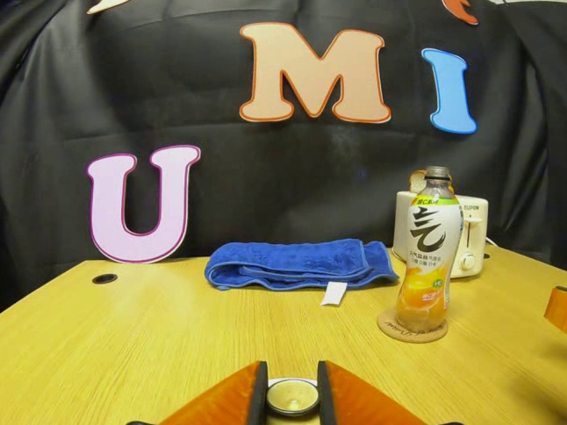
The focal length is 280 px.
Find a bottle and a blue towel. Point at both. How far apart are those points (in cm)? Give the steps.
Bottle: at (434, 210), depth ≈ 27.4 cm
Blue towel: at (285, 267), depth ≈ 50.3 cm
Offset across the image ≈ 18.8 cm
Depth offset = 50.3 − 27.4 = 22.9 cm
Distance = √(offset across the image² + depth offset²) = √(18.8² + 22.9²) = 29.6 cm
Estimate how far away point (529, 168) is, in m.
0.750
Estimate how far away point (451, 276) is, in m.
0.481
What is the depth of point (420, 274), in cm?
29.5
